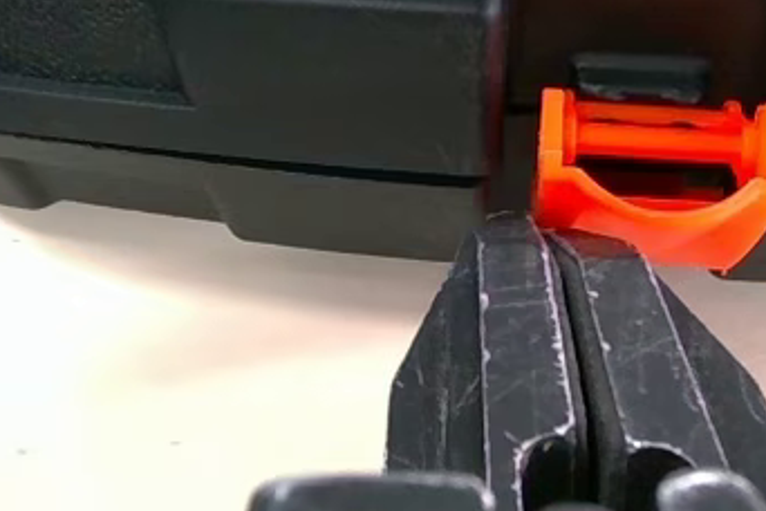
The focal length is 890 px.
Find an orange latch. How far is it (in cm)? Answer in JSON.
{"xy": [706, 231], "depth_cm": 9.5}
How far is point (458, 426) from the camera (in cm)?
6.4
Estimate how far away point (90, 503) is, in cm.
12.3
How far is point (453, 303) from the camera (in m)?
0.077
